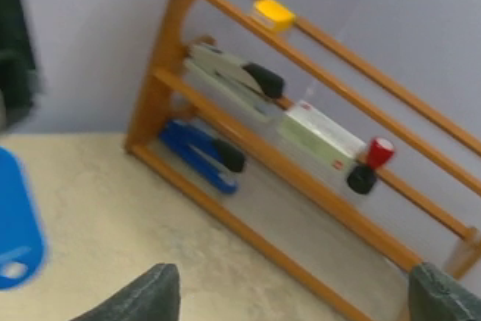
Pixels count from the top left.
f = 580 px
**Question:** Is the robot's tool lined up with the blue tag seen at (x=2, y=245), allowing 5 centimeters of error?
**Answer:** no

